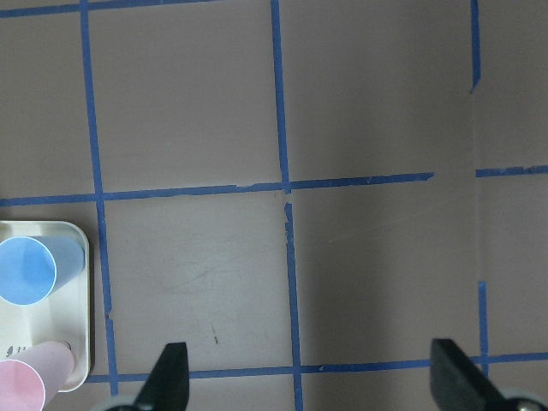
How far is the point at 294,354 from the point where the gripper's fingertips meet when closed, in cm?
38.1

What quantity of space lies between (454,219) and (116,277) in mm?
441

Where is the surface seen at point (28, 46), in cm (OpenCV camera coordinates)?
(-31.5, -20.5, 50.3)

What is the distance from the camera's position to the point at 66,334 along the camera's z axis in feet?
1.703

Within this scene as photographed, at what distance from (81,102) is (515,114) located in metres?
0.547

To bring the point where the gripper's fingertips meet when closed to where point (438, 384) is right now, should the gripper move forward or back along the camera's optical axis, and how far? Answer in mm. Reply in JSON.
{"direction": "back", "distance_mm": 22}

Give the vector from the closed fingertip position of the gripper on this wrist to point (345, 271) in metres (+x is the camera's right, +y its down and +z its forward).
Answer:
(0.076, 0.024, 0.349)

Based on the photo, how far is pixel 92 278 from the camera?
518 millimetres

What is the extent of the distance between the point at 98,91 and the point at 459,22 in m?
0.460

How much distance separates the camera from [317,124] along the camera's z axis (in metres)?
0.500

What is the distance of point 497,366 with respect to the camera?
20.14 inches

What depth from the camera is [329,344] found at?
0.515 metres

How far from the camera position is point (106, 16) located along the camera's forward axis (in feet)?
1.637

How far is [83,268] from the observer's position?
51.0cm

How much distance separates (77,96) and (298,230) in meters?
0.330

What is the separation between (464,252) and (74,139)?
51.8cm

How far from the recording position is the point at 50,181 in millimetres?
512

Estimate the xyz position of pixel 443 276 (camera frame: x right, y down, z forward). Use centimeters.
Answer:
(21.4, 8.8, 50.7)

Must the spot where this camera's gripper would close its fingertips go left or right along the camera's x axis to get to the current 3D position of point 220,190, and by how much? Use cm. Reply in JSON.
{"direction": "left", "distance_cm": 8.4}

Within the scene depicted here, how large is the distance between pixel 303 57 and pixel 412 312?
1.156 ft

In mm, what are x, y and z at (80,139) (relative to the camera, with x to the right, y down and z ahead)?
(-250, -86, 508)

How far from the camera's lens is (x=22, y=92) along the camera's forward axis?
0.507 meters
